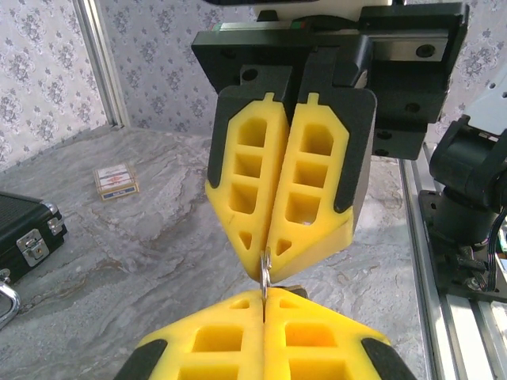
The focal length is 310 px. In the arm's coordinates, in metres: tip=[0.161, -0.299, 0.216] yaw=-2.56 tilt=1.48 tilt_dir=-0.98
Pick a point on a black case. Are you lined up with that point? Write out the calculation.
Black case: pixel (32, 227)
Spot straight below the gripper: below the picture
Gap right in the picture ≈ -0.271 m
Gap up in the picture ≈ 0.221 m
Picture right, in the arm's axes = (cos(yaw), sin(yaw)) = (cos(-2.56), sin(-2.56)) = (-0.836, -0.549)
Picture up, in the arm's axes = (-sin(yaw), cos(yaw)) = (0.549, -0.836)
Move = gap right × picture right + gap up × picture up = -0.271 × (-0.836, -0.549) + 0.221 × (0.549, -0.836) = (0.348, -0.036) m
New position = tip + move = (0.161, -0.299) + (0.348, -0.036) = (0.509, -0.335) m
Distance to move = √(0.348² + (-0.036)²) = 0.350 m
Lined up (within 0.02 m)? 0.350 ≥ 0.02, so no
